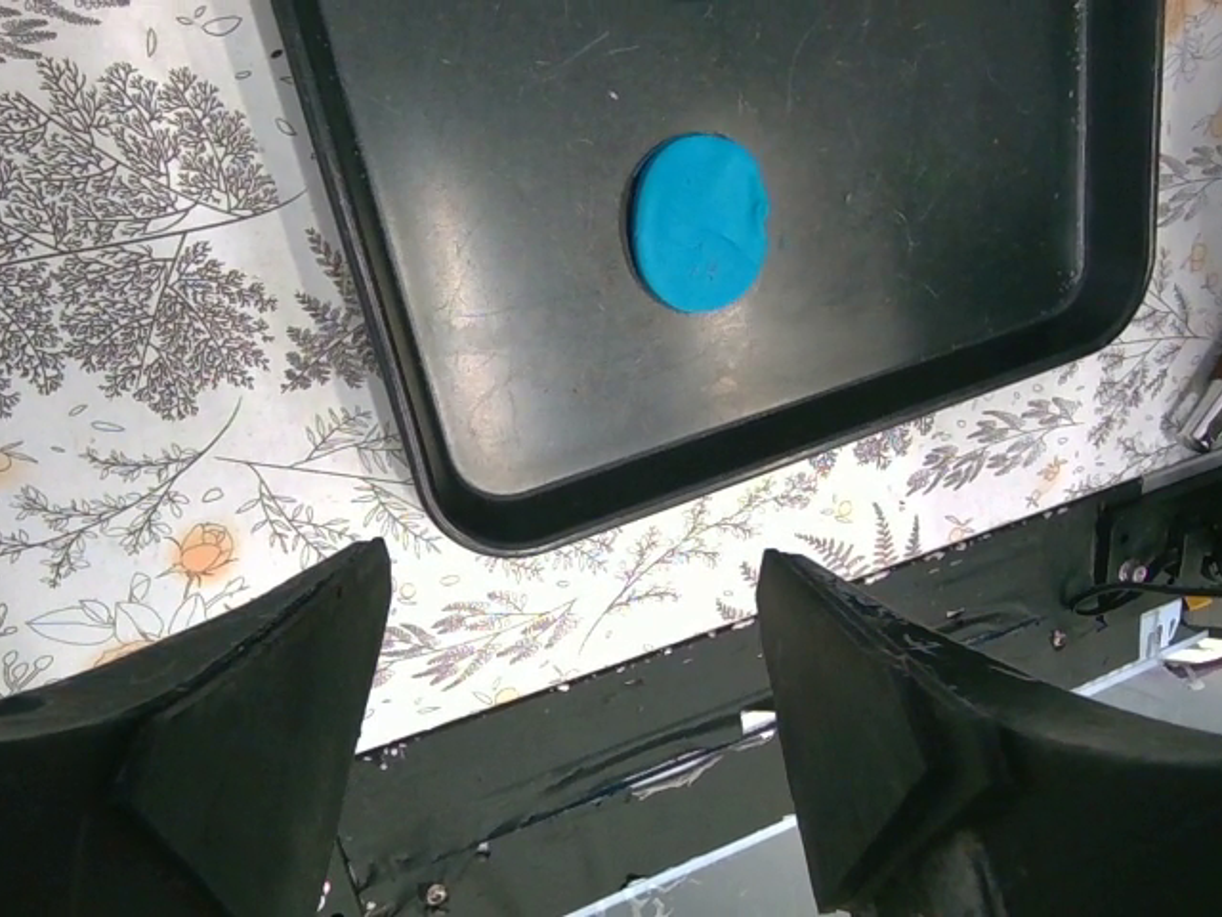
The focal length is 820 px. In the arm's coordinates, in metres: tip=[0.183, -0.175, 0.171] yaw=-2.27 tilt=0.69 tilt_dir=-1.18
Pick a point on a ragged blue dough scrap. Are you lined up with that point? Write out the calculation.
Ragged blue dough scrap: at (697, 234)
Where the gripper would land if it went straight down: (424, 417)
Gap right in the picture ≈ 0.108 m
Gap up in the picture ≈ 0.060 m
Picture right, in the arm's axes = (cos(yaw), sin(yaw)) = (cos(-2.27), sin(-2.27)) = (-0.644, -0.765)
Picture up, in the arm's axes = (-sin(yaw), cos(yaw)) = (0.765, -0.644)
Move = gap right * picture right + gap up * picture up = 0.108 * (-0.644, -0.765) + 0.060 * (0.765, -0.644) = (-0.024, -0.121) m
Target = tip + move = (0.183, -0.175) + (-0.024, -0.121) = (0.159, -0.296) m
Length of the move = sqrt((-0.024)^2 + (-0.121)^2) = 0.123 m
Lined up (within 0.02 m)? 0.123 >= 0.02, so no
